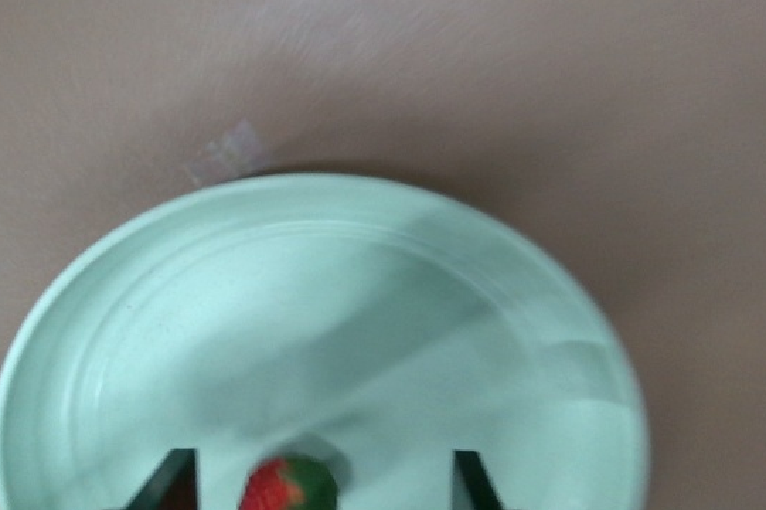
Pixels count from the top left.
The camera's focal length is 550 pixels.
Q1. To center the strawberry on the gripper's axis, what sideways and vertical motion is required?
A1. Left by 1.2 centimetres, down by 1.3 centimetres.

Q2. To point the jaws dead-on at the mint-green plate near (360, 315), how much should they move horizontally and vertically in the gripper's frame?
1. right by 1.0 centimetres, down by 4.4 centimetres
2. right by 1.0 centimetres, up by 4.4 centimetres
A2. 2

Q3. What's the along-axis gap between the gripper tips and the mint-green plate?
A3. 1.8 centimetres.

